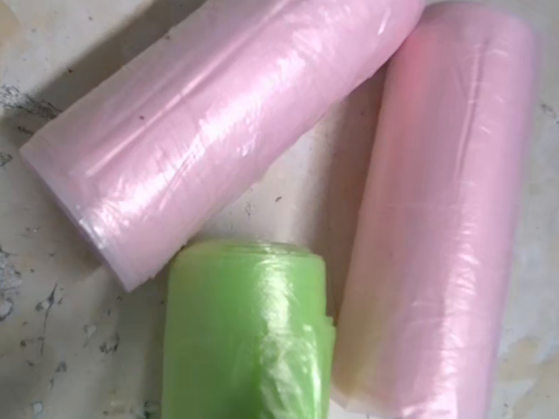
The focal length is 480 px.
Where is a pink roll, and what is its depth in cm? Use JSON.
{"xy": [178, 132], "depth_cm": 12.8}
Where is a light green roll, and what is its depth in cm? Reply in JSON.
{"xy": [250, 329], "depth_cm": 12.8}
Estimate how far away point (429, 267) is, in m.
0.146
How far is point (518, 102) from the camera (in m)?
0.163
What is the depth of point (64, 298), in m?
0.156
